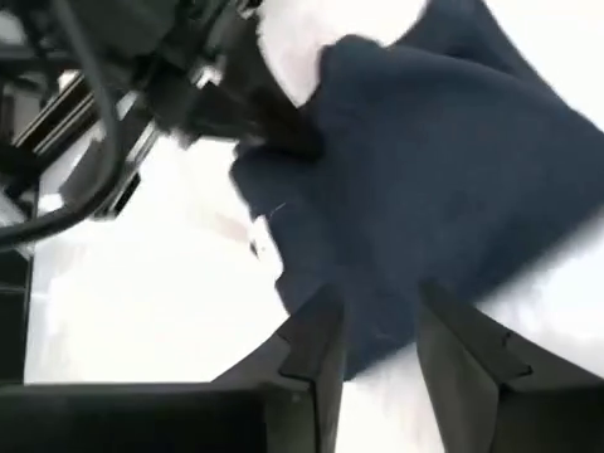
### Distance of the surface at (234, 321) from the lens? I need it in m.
approximately 0.277 meters

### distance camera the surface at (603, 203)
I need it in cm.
approximately 16.2 centimeters

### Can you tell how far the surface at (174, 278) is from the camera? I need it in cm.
approximately 32.8 centimeters

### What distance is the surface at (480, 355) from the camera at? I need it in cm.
approximately 6.3 centimeters

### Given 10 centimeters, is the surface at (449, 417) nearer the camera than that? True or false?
true

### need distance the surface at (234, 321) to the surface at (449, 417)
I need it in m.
approximately 0.215 meters

